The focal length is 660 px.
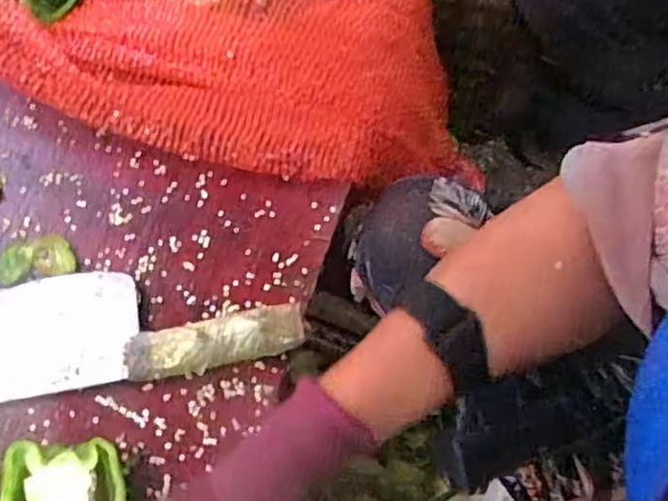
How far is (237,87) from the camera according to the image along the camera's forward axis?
1.755ft

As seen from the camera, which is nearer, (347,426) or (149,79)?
(347,426)

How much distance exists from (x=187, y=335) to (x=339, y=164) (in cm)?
18.3

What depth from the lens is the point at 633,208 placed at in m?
0.34

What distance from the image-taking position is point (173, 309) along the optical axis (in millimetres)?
490

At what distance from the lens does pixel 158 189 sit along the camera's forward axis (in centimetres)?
53.5

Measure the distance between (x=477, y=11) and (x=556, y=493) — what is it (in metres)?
0.51

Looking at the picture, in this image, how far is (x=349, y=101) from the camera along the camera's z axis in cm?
54.4

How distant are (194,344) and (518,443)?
0.22m

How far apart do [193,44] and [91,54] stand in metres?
0.09

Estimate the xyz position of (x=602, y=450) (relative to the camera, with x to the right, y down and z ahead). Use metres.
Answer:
(0.164, 0.123, 0.408)

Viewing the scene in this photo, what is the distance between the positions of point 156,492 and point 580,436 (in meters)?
0.28

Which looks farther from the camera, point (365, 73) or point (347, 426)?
point (365, 73)

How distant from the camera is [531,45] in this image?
76.5cm

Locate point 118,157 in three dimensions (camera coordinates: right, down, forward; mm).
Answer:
(-179, -77, 543)

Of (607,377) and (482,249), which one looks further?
(607,377)

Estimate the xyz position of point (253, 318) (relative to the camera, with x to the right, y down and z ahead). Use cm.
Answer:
(-5.7, 4.8, 46.3)

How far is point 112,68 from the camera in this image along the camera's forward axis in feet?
1.81

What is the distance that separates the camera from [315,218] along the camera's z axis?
0.52m

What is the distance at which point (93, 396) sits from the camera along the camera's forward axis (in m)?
0.46

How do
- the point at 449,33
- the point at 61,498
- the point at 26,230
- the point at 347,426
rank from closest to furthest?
1. the point at 347,426
2. the point at 61,498
3. the point at 26,230
4. the point at 449,33

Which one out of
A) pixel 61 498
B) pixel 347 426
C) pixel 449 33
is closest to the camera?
pixel 347 426

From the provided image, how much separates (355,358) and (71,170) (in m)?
0.33
